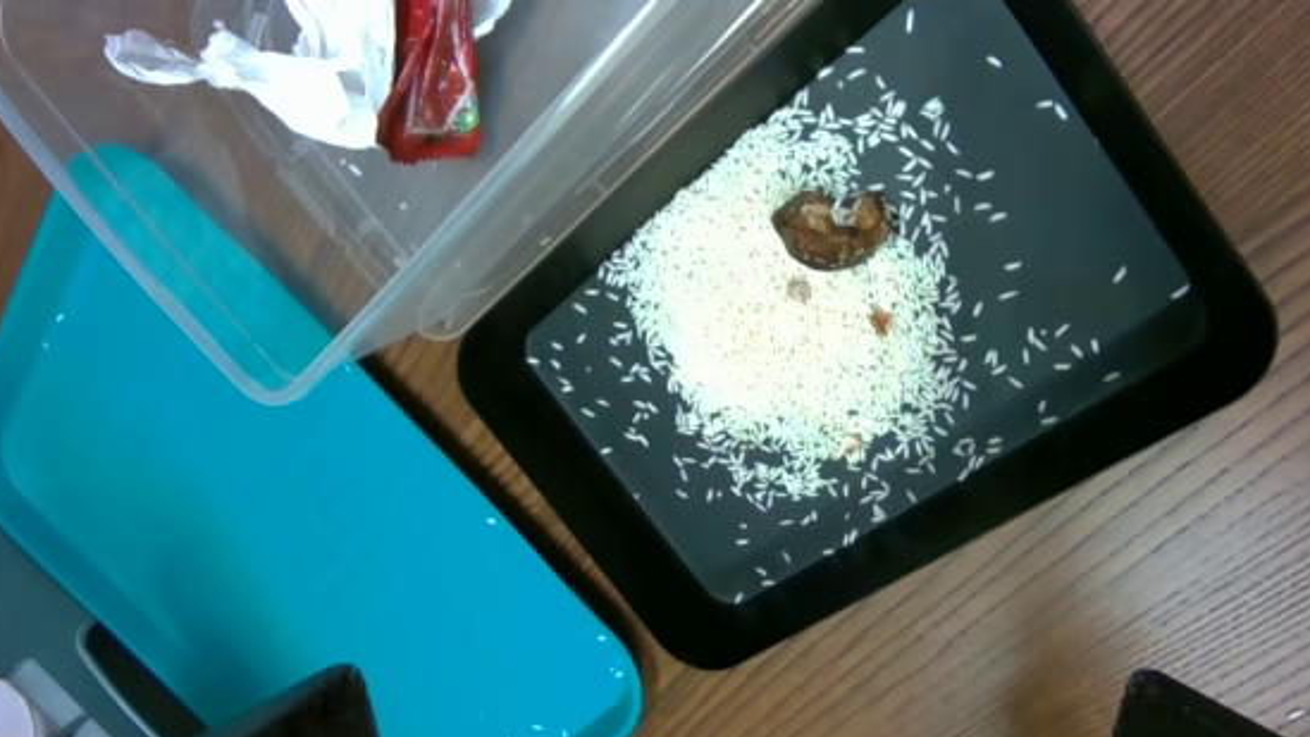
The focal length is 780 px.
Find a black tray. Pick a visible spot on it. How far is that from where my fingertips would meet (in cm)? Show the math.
Where the fingertips would meet: at (738, 710), depth ≈ 9.5 cm
Black tray: at (728, 571), depth ≈ 37.6 cm
Ahead = object depth − fingertip depth = 37.6 − 9.5 = 28.1 cm
Right of the fingertips ≈ -0.5 cm
Down from the fingertips ≈ 3.5 cm
Straight-line distance = √(ahead² + right² + down²) = √(28.1² + (-0.5)² + 3.5²) = 28.3 cm
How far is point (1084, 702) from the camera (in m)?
0.348
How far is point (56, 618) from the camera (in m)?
0.491
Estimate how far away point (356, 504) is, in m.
0.426
